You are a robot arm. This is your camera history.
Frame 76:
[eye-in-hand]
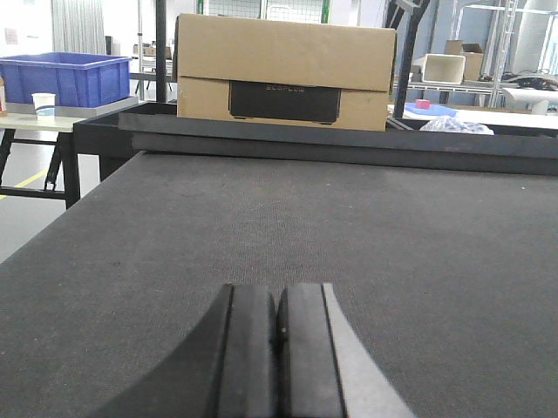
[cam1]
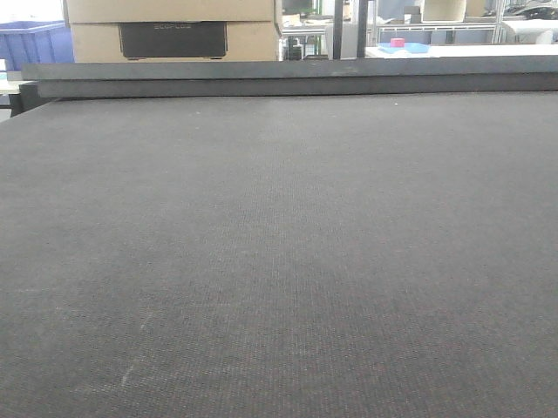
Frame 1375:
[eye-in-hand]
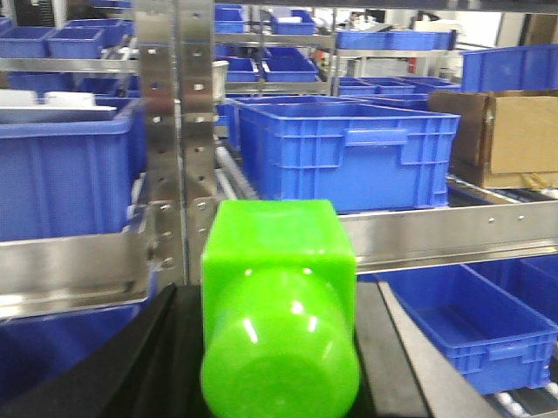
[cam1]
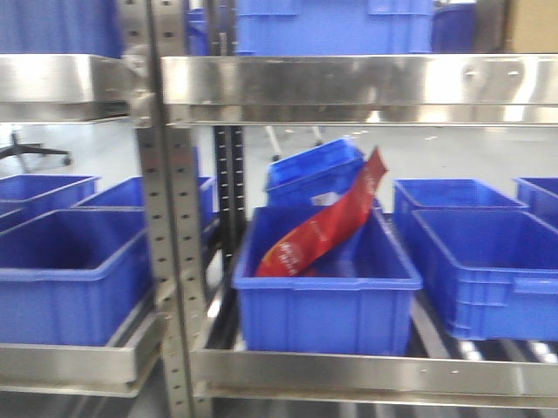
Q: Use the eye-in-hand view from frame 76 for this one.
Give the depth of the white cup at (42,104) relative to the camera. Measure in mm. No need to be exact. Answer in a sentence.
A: I'd say 1326 mm.
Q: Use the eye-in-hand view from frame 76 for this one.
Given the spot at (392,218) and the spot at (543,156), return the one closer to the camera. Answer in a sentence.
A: I'd say the spot at (392,218).
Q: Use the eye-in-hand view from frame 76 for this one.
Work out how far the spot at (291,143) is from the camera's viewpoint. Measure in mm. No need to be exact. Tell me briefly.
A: About 914 mm from the camera.
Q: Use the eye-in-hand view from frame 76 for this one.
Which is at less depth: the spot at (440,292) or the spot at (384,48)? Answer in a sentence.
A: It's the spot at (440,292).
